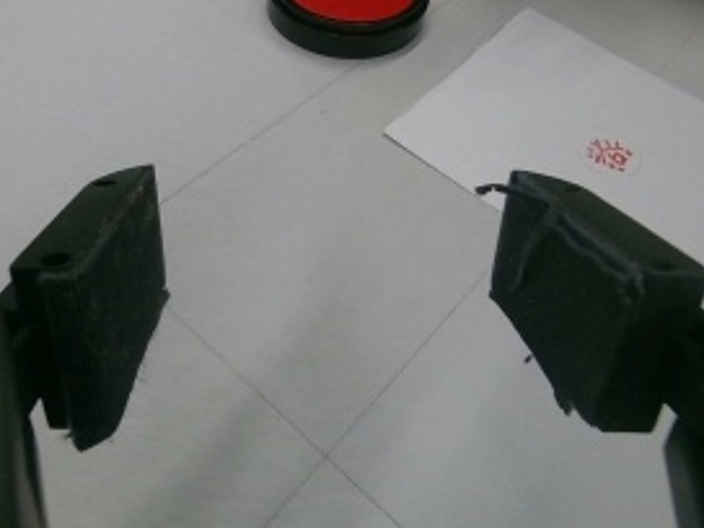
From where the camera stands, is the point at (498, 190) or the point at (226, 311) closer? The nearer one is the point at (226, 311).
Is it the point at (110, 524) or the point at (270, 29) that's closer to the camera? The nearer one is the point at (110, 524).
From the camera's viewpoint, is the point at (534, 42) closer in than the point at (99, 102)? Reply YES or NO. NO
how far away is the point at (37, 45) from the camera in this shot
[m] Maybe 0.209 m.
Give me the direct distance from the point at (226, 311) to the point at (110, 524). [m] Straight line: 0.061 m.
